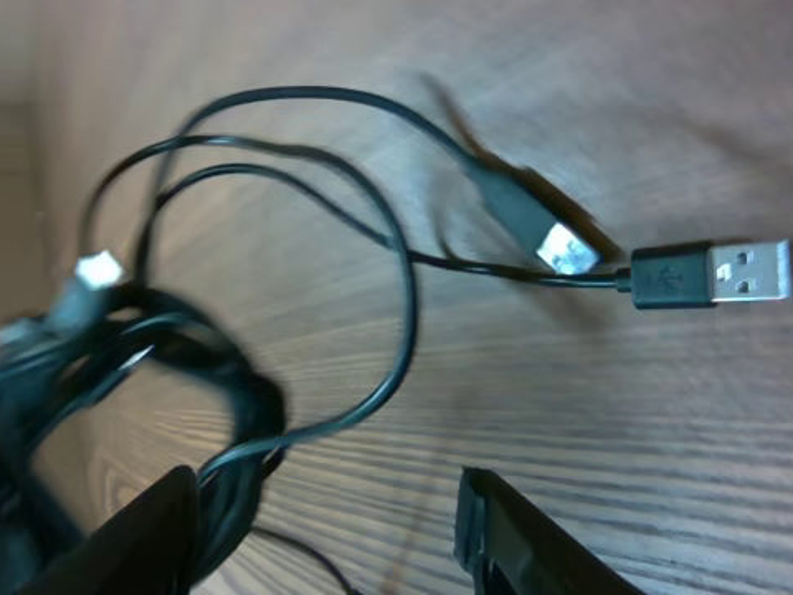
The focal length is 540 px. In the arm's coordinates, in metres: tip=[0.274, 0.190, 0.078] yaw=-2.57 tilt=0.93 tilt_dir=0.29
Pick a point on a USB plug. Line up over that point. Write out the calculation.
USB plug: pixel (691, 275)
Where the gripper would land: (592, 383)
Offset right in the image ~ 0.024 m
Offset up in the image ~ 0.035 m
Image right, in the arm's axes = (cos(yaw), sin(yaw)) = (cos(-2.57), sin(-2.57)) = (-0.841, -0.541)
Image up, in the arm's axes = (-sin(yaw), cos(yaw)) = (0.541, -0.841)
Move = offset right * image right + offset up * image up = 0.024 * (-0.841, -0.541) + 0.035 * (0.541, -0.841) = (-0.001, -0.042) m
Goal = tip + move = (0.274, 0.190) + (-0.001, -0.042) = (0.273, 0.148) m
Distance to move = sqrt((-0.001)**2 + (-0.042)**2) = 0.042 m
Lined up before the move (within 0.02 m)? 0.042 >= 0.02, so no
